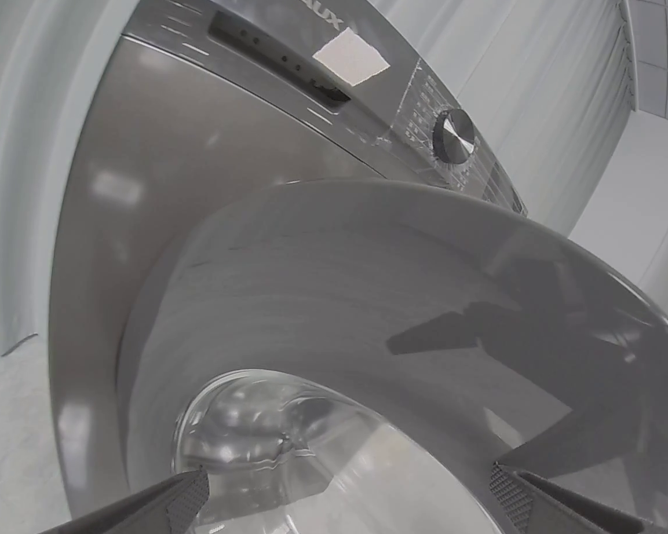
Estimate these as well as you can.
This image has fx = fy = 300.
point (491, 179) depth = 39.1 cm
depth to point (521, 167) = 132.9 cm
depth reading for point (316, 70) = 21.6 cm
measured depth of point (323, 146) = 25.7 cm
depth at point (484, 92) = 99.0 cm
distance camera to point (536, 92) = 112.5 cm
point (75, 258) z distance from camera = 19.2 cm
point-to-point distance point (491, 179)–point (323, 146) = 26.4 cm
